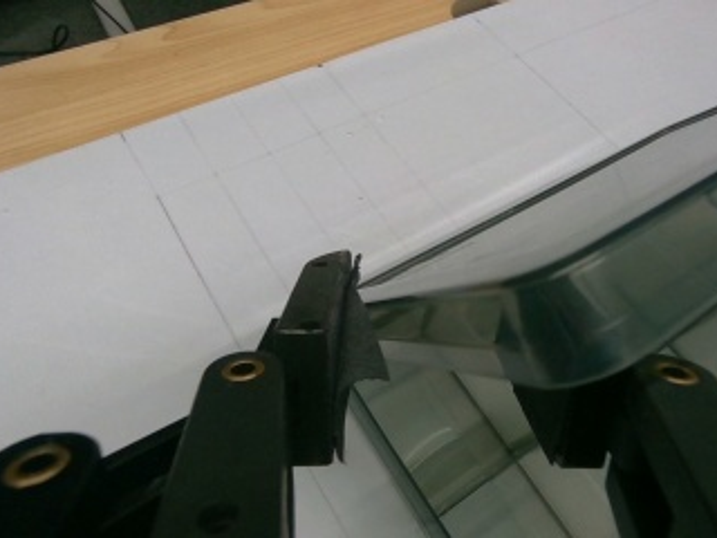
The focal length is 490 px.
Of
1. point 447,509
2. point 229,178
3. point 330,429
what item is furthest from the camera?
point 229,178

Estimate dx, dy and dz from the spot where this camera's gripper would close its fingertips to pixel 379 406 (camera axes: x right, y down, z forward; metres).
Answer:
(-0.006, 0.049, 0.087)

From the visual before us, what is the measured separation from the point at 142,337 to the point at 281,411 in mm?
166

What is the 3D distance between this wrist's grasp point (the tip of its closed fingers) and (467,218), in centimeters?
14.8

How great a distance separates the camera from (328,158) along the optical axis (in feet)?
0.868

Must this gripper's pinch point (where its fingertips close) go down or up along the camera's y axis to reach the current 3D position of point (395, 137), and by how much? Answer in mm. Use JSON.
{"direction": "up", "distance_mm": 82}

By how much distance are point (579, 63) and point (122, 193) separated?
29.5cm

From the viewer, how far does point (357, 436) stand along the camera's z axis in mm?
195

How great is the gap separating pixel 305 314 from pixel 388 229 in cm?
16.0

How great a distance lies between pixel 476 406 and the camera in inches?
7.97

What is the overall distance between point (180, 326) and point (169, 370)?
0.065 feet

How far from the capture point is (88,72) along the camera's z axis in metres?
0.302

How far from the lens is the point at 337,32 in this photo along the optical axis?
333 millimetres

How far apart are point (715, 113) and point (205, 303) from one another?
1.094 feet

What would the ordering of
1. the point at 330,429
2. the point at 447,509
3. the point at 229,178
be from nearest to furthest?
1. the point at 330,429
2. the point at 447,509
3. the point at 229,178

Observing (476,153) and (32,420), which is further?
(476,153)

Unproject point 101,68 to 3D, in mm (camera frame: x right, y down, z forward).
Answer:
(-158, -124, 306)

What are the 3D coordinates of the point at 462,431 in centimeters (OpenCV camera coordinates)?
(4.3, 6.7, 19.7)

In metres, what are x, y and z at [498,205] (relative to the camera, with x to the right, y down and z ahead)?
(0.075, -0.034, 0.257)

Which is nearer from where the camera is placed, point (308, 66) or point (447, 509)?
point (447, 509)

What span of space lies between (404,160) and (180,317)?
0.463 ft

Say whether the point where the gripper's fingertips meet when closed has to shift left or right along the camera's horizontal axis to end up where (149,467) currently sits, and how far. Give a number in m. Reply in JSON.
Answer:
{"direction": "left", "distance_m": 0.045}

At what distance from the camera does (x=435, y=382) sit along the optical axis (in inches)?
8.13

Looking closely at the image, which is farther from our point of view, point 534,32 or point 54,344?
point 534,32

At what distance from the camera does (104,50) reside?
316 millimetres

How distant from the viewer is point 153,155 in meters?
0.257

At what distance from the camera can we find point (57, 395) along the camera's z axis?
19.6cm
